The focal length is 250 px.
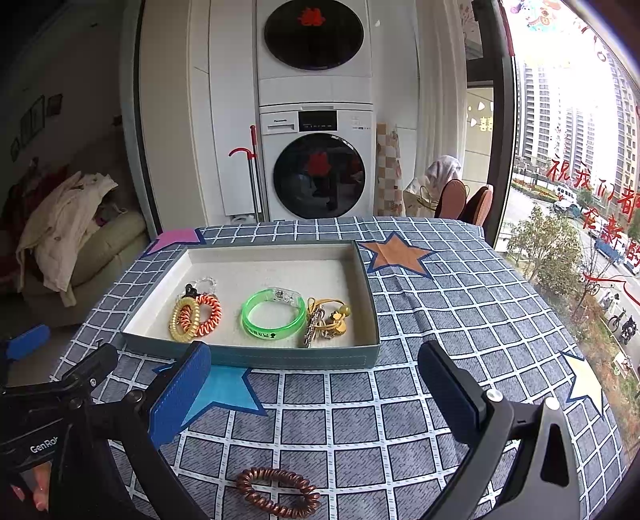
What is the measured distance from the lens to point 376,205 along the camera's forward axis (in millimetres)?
1418

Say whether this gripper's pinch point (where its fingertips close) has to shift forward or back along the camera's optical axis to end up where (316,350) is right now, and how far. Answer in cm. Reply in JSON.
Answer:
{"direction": "forward", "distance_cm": 8.0}

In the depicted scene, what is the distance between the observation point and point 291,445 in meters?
0.165

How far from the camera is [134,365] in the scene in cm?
22.2

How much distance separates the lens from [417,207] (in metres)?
1.003

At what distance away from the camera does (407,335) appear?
258 millimetres

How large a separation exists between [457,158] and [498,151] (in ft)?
0.729

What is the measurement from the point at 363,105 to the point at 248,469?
140.0 cm

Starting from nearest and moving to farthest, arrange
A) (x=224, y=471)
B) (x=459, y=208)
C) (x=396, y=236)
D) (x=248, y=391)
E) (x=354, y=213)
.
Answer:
(x=224, y=471) < (x=248, y=391) < (x=396, y=236) < (x=459, y=208) < (x=354, y=213)

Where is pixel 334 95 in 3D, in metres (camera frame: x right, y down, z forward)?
(0.107, -0.904, 1.008)

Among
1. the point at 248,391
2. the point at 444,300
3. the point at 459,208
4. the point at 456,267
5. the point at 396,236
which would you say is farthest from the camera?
the point at 459,208

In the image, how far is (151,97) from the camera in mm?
695

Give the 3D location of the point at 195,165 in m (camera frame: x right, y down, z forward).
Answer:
(-0.512, -0.473, 0.914)

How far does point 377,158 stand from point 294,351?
1.334m

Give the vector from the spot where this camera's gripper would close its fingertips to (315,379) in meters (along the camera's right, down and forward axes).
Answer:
(0.001, 0.065, 0.092)

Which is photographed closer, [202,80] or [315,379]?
[315,379]

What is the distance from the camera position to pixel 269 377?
22.3 centimetres

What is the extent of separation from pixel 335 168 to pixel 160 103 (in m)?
0.952

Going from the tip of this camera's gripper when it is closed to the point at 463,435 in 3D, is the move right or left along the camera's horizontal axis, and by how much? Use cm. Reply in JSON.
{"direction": "right", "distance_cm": 4.6}

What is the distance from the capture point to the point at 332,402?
19.8cm

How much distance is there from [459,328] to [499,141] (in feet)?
3.361

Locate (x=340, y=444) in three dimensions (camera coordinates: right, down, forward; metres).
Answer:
(0.022, 0.139, 0.164)

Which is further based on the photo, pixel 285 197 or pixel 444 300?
pixel 285 197

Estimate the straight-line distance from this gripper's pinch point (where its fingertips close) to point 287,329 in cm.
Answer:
13.4

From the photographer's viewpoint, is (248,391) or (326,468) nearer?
(326,468)

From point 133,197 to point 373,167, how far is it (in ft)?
4.309

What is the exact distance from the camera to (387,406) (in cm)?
19.0
